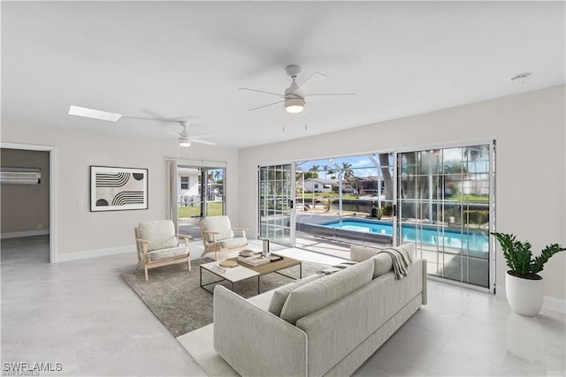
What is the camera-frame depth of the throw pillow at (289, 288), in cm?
172.0
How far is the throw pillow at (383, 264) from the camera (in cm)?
230.9
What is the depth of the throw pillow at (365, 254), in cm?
331.4
